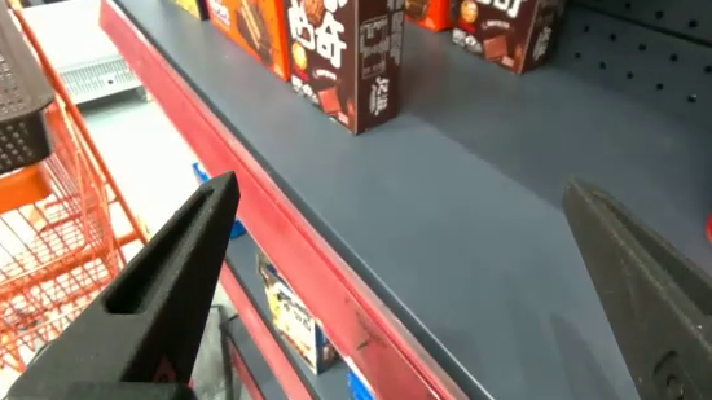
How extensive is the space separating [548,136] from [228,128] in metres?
0.264

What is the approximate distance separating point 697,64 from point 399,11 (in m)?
0.262

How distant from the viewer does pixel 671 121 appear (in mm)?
334

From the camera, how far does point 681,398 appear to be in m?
0.074

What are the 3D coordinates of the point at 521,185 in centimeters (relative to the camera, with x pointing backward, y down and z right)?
(-28.4, -1.0, 11.4)

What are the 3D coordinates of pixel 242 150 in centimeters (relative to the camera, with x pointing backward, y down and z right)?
(-33.6, -3.9, -8.9)

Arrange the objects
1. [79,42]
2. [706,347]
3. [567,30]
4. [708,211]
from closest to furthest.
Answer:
1. [706,347]
2. [708,211]
3. [567,30]
4. [79,42]

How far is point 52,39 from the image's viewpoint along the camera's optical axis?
1562 millimetres

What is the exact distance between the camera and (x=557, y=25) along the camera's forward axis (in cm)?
41.1

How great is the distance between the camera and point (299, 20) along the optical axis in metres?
0.342

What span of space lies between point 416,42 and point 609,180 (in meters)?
0.261

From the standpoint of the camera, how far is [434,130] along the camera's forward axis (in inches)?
13.24

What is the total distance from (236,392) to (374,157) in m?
0.907

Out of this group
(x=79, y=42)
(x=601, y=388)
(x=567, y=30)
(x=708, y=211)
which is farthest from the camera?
(x=79, y=42)

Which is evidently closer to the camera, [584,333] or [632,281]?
[632,281]

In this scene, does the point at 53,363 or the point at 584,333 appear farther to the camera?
the point at 584,333

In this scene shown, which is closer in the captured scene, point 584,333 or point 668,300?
point 668,300

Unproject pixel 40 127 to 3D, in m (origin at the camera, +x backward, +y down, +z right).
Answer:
(-0.480, -0.081, -0.350)

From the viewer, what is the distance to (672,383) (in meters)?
0.076

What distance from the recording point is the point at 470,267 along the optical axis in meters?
0.239

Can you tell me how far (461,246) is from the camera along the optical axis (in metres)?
0.250

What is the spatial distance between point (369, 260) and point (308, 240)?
4.8cm

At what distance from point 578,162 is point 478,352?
171 mm
